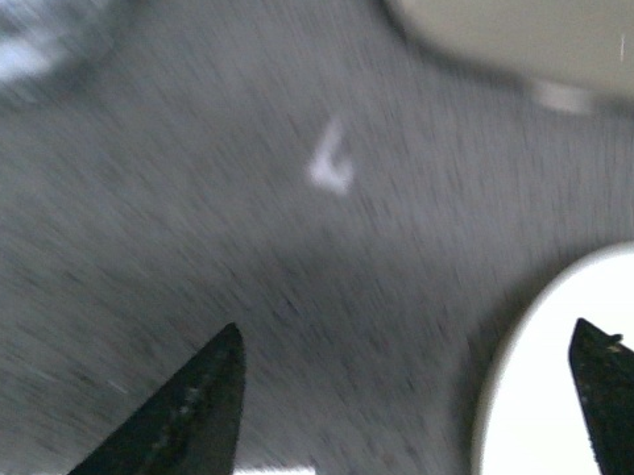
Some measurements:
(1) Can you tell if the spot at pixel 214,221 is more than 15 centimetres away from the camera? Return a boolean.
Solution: true
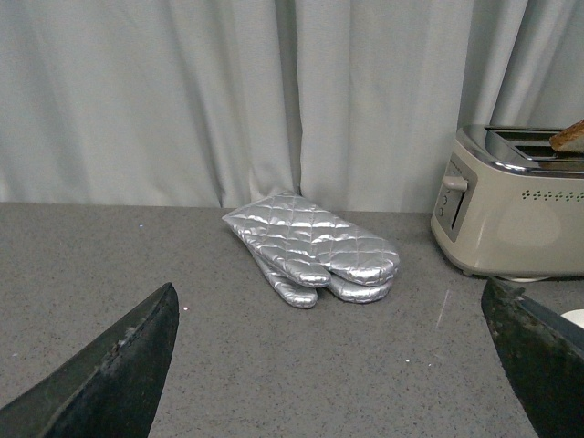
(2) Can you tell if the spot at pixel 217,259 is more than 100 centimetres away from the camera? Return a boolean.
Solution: false
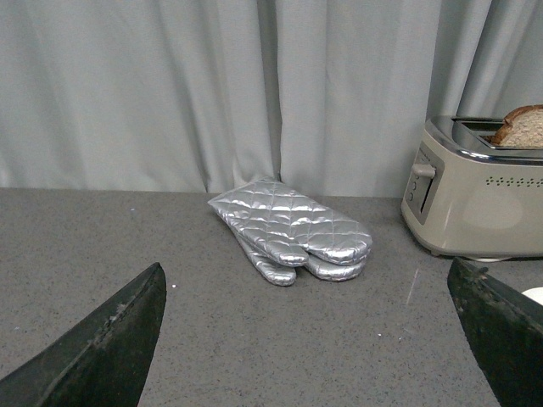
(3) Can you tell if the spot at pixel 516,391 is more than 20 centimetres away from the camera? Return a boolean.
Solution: false
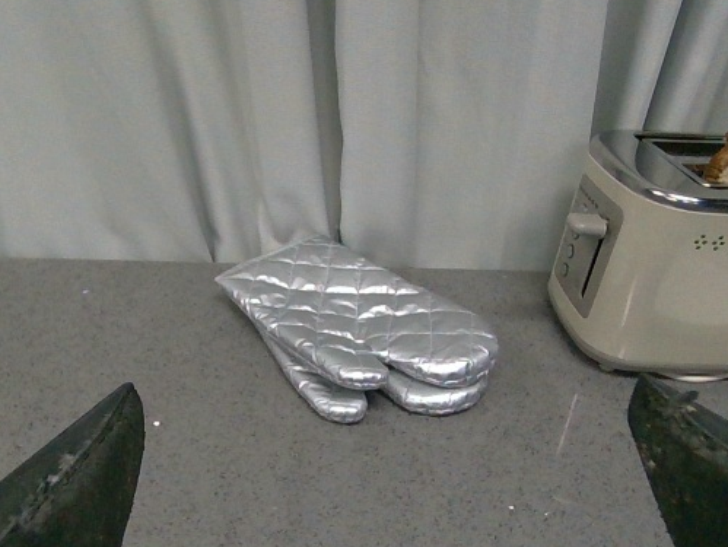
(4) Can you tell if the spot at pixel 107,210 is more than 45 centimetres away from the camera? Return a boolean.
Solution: true
